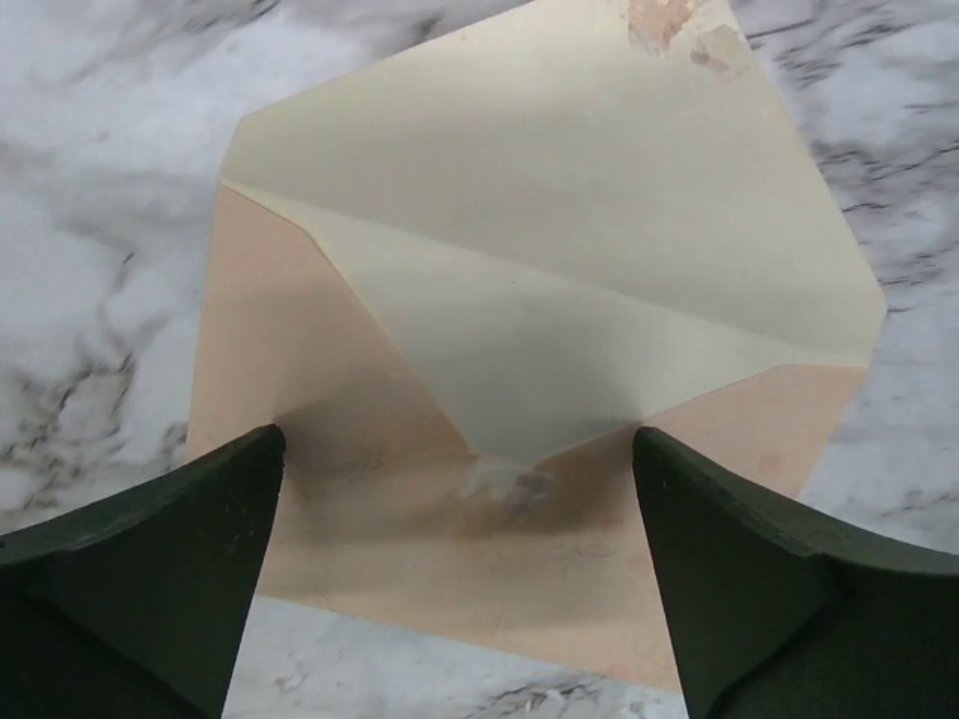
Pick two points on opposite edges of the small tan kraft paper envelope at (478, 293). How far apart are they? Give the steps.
True size ~ 16.2 cm
Endpoints: (213, 231), (858, 383)
Size in pixels = sqrt((858 - 213)**2 + (383 - 231)**2) = 663 px
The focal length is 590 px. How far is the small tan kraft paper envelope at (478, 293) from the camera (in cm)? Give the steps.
Depth = focal length * true size / size in pixels = 590 * 16.2 / 663 = 14.4 cm
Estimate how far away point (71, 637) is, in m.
0.07
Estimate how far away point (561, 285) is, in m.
0.14
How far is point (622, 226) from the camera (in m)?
0.13
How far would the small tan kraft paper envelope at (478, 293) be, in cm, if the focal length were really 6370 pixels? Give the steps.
Depth = focal length * true size / size in pixels = 6370 * 16.2 / 663 = 155.6 cm
